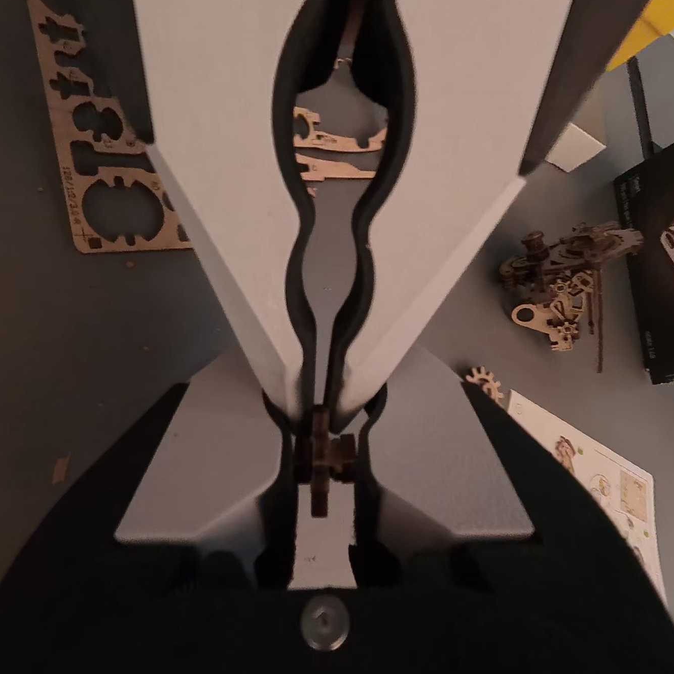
- the cut-out wooden parts sheet at 92,146 range from camera: 0.168 metres
- the spot at pixel 547,102 distance from viewpoint: 0.061 metres
- depth at the small wooden gear assembly at 321,456: 0.082 metres
- range to the half-built wooden model at 556,288: 0.241 metres
- dist the cut-out wooden parts sheet at 92,146 to the small wooden gear assembly at 321,456: 0.166 metres
